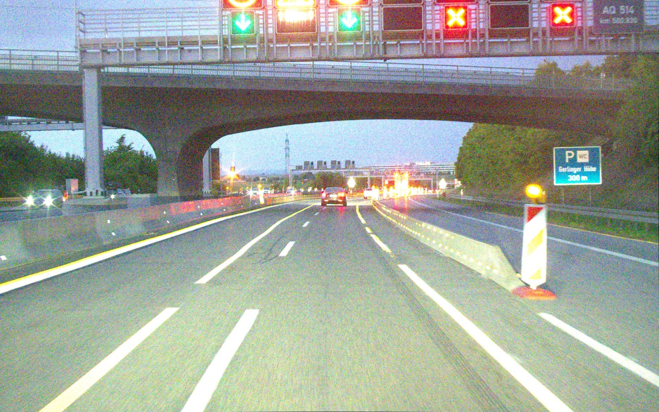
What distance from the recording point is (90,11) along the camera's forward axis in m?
40.1

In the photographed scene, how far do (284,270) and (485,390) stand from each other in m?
12.6

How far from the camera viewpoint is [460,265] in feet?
75.0

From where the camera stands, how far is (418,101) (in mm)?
73439

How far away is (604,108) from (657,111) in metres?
16.6

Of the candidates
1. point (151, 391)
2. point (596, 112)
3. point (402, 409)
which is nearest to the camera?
point (402, 409)

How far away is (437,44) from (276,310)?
26.7 m

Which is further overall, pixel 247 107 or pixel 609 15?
pixel 247 107

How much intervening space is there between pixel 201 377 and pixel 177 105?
190ft

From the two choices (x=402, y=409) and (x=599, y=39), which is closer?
(x=402, y=409)

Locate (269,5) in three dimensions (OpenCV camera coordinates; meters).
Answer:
(-1.93, -6.53, 39.38)

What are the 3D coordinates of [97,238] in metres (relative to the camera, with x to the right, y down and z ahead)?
(-5.55, 0.88, 28.42)

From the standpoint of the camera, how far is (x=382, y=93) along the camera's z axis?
70843 mm

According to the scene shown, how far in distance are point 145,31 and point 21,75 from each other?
2203cm

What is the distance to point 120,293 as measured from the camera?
16665 mm

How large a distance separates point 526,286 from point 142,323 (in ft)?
19.2

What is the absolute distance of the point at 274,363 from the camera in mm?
10277

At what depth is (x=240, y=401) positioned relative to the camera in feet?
27.7

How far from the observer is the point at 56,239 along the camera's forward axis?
24.6m

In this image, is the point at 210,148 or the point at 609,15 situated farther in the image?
the point at 210,148

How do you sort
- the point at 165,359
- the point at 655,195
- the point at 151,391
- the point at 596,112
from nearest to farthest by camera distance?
the point at 151,391, the point at 165,359, the point at 655,195, the point at 596,112

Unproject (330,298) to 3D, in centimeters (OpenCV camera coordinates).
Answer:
(4, 133, 1622)

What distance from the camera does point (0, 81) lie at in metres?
60.5
